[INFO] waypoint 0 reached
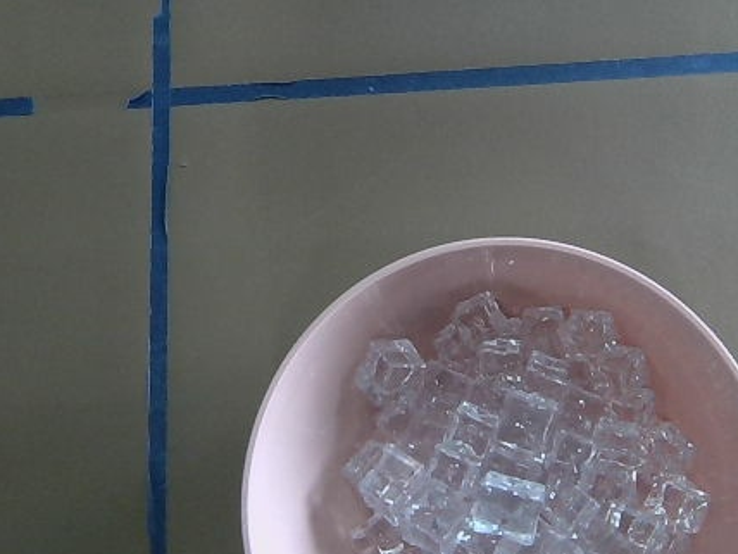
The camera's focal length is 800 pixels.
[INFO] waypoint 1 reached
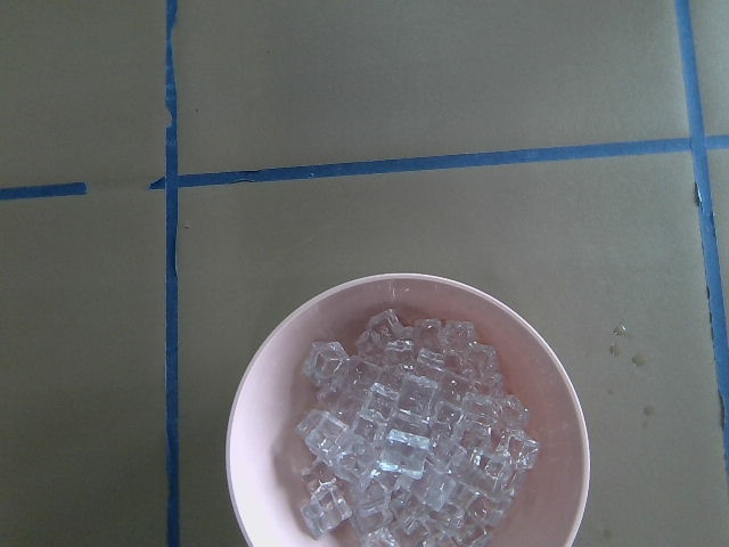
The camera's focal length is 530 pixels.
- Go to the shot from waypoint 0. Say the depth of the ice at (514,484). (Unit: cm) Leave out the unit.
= 33.3
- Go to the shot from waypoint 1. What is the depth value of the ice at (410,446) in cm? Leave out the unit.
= 32.6
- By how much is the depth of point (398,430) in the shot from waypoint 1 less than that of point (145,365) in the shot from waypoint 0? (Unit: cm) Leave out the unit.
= 9.3
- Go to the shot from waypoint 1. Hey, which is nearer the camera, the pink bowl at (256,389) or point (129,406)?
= pink bowl at (256,389)
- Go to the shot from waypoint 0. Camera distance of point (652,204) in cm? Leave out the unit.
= 38.9
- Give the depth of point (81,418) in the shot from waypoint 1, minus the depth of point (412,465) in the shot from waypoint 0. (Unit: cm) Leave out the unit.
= 5.6
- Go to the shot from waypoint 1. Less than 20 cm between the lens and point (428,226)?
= no
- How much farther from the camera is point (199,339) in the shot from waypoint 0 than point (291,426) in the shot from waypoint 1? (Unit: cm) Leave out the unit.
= 6.1
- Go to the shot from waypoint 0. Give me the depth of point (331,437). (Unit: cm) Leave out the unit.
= 37.4
